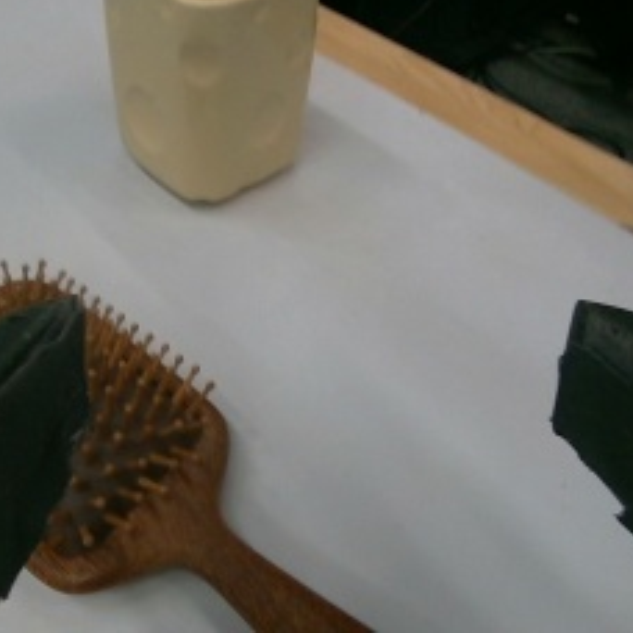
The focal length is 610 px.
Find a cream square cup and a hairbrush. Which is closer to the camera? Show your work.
Cream square cup: pixel (209, 26), depth ≈ 24.5 cm
Hairbrush: pixel (137, 526), depth ≈ 19.2 cm
Comparison: 19.2 < 24.5
Closer: hairbrush
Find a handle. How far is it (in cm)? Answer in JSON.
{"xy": [270, 598], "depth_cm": 18.3}
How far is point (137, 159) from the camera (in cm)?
34.2
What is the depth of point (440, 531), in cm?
21.4
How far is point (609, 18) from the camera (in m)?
1.523
